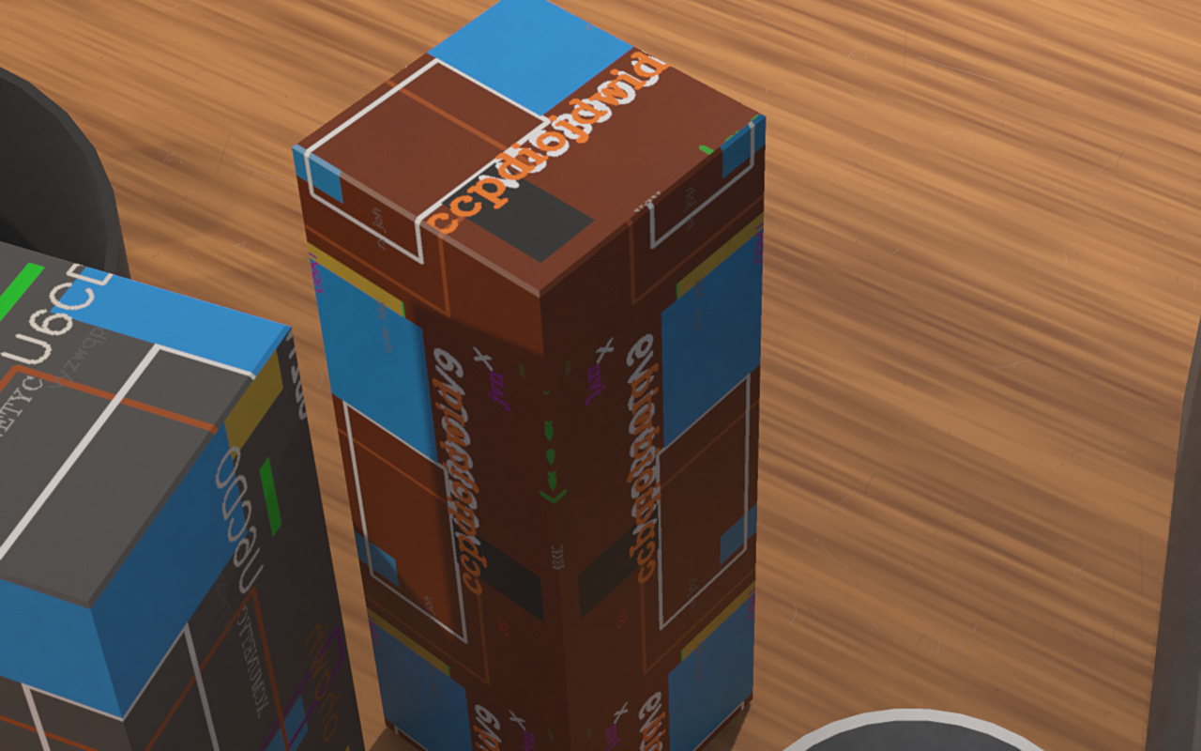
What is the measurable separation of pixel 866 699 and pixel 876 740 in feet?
0.37

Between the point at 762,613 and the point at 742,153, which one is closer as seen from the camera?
the point at 742,153

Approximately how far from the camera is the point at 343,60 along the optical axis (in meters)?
0.82

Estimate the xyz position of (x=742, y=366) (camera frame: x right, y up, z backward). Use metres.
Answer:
(0.031, 0.002, -0.539)

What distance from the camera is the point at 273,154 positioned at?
0.79 meters

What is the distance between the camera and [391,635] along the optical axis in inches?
23.54

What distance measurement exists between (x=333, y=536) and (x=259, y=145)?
0.17 m

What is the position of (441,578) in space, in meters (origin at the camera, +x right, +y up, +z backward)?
(-0.036, -0.047, -0.560)

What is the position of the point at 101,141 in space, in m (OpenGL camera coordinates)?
(-0.163, 0.077, -0.800)

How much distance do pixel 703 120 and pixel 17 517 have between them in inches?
6.29

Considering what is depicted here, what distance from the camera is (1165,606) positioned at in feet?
2.06

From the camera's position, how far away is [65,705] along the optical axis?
1.421 feet

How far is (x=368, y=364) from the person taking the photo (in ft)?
1.72

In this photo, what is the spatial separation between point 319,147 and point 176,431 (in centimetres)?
8.2

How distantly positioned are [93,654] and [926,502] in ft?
1.05

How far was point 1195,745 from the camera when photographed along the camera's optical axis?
0.45m

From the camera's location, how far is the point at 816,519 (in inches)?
26.73

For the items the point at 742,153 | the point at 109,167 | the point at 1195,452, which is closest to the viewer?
the point at 742,153

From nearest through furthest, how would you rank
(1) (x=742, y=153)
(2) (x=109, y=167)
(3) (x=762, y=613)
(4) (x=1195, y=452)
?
(1) (x=742, y=153), (4) (x=1195, y=452), (3) (x=762, y=613), (2) (x=109, y=167)

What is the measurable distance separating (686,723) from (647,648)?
4.6cm

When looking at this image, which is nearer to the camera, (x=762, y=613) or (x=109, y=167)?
(x=762, y=613)

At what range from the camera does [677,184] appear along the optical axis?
1.573 ft

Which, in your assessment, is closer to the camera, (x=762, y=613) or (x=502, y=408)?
(x=502, y=408)
